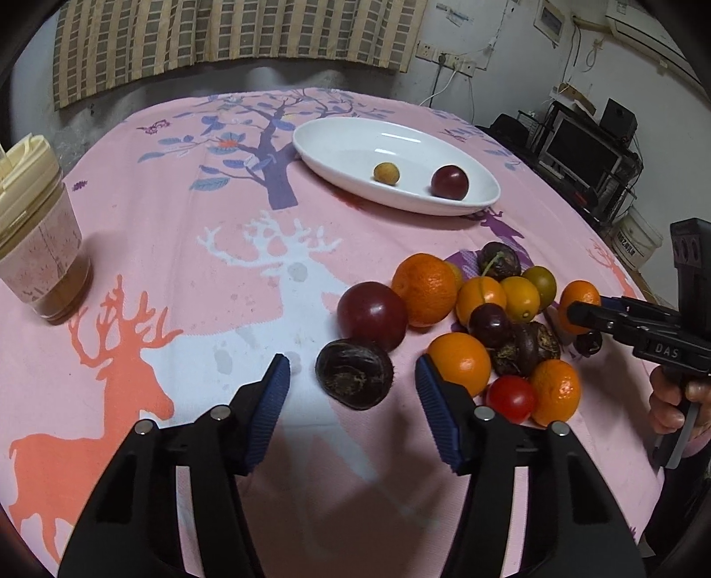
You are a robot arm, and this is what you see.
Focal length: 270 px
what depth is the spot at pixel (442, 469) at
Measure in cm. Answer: about 11.3 cm
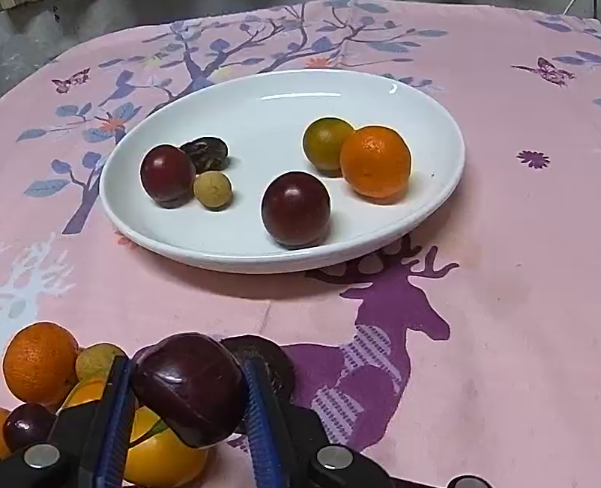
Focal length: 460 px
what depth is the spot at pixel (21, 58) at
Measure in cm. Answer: about 108.7 cm
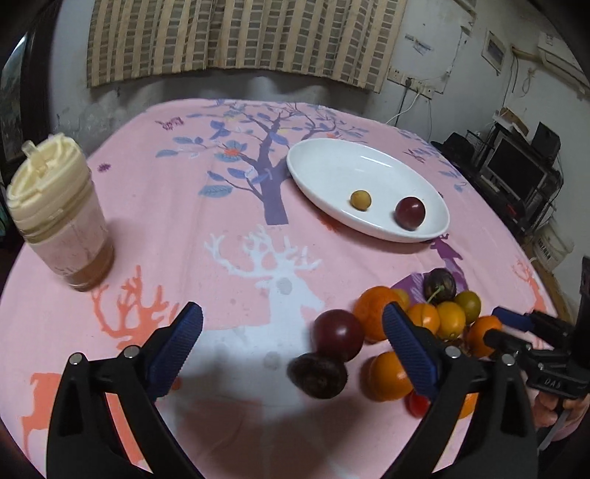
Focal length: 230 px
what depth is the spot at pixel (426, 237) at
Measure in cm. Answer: about 22.0 cm
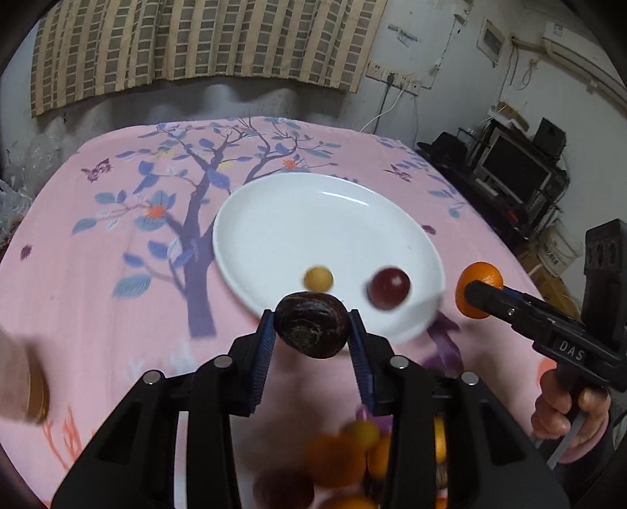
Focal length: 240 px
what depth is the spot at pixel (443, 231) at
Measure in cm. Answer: about 36.5 cm
